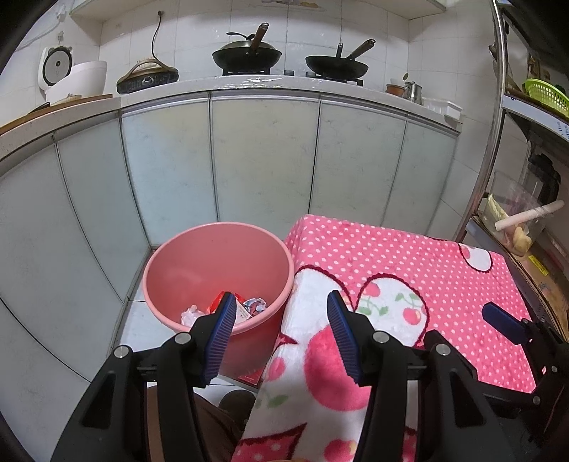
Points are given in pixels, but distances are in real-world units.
straight-line distance the spot at pixel column 419, row 360 to the spot at pixel column 123, row 303 = 37.0 inches
the spot at pixel column 306, row 205 depth (from camera) = 36.9 inches
Euclidean the spot at pixel column 190, row 89–the spot at pixel column 412, row 278 = 32.7 inches
